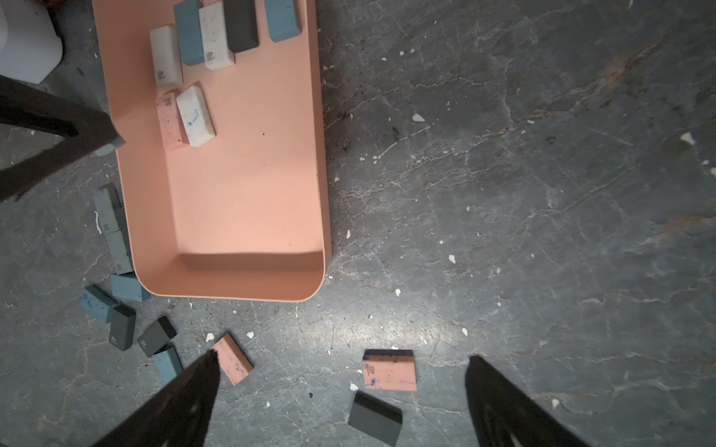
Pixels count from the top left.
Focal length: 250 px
**Question:** After rotating this photo by 180 degrees, is the pink eraser at (x=235, y=364) to the right or left of the black block at (x=376, y=418)?
**Answer:** right

**Question:** If the black block at (x=376, y=418) is struck on the side facing toward the white eraser at (x=162, y=36), which way does it get knocked from the camera's view, right or left?
**Answer:** right

**Question:** Which vertical edge of the picture, left or right, is furthest from the white eraser at (x=162, y=36)?
**Answer:** right

**Question:** Should a stitched panorama frame go on the left or right edge to reveal more space on the side of the gripper opposite the pink eraser at (x=235, y=364)?
**Answer:** right

